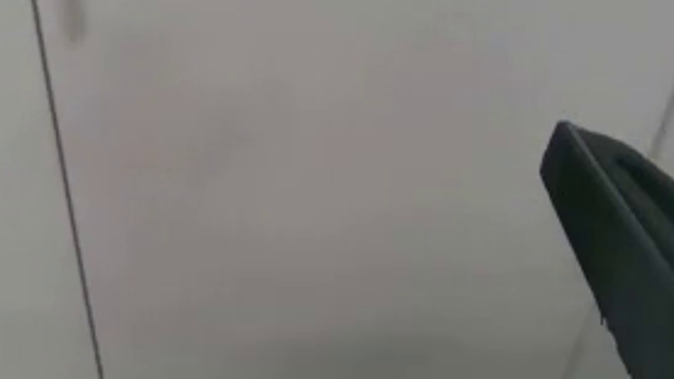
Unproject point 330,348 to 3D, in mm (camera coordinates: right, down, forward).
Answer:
(-8, 135, 685)

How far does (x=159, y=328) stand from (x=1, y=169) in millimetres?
199

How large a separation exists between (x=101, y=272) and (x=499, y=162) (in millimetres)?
300

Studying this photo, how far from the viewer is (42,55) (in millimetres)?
457

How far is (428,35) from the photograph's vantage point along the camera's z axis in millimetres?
503

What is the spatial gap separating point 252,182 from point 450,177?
0.14 m

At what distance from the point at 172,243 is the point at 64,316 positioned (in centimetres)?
11.7

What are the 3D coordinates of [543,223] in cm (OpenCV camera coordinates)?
(15.0, 2.5, 62.8)

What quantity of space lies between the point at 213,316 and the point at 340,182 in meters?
0.16

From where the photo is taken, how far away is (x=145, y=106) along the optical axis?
49.5cm

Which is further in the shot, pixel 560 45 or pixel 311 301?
pixel 311 301

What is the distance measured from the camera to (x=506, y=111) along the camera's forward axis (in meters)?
0.55

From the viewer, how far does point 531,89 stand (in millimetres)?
546

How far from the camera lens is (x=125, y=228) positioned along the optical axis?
557mm

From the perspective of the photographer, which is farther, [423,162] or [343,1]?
[423,162]

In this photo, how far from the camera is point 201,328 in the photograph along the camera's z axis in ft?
2.11

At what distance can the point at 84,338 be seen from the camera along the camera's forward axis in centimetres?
62.4

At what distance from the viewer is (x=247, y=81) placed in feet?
1.64

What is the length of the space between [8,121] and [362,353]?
366 millimetres

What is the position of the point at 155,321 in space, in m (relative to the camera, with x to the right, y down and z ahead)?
(-0.147, 0.106, 0.626)
